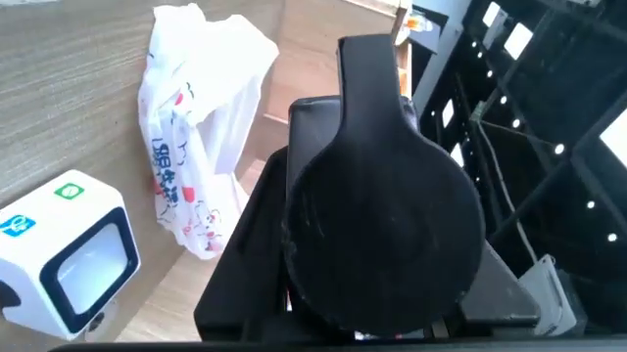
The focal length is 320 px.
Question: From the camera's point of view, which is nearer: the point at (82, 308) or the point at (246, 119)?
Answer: The point at (82, 308).

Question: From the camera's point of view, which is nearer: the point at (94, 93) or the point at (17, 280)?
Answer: The point at (17, 280).

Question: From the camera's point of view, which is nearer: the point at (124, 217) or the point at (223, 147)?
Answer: The point at (124, 217).

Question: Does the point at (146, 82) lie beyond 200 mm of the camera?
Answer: Yes.

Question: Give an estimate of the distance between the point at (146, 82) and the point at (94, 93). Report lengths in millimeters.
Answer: 52 mm.

